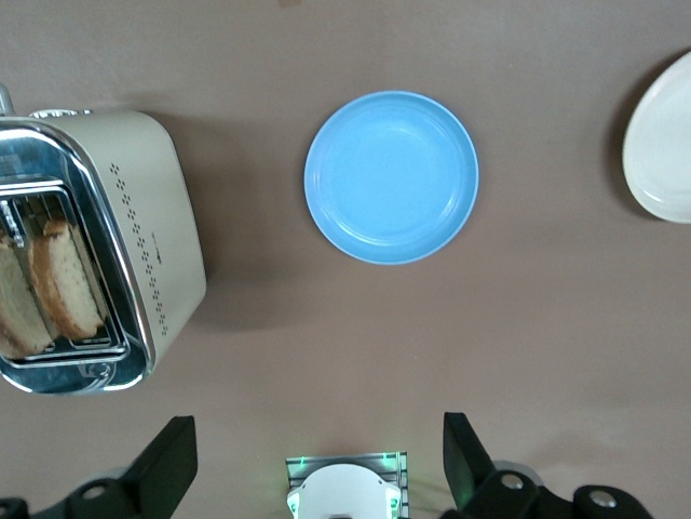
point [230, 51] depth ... 45 cm
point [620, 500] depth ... 9 cm
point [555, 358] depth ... 60 cm
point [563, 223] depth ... 52 cm
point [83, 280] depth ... 34 cm
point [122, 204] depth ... 35 cm
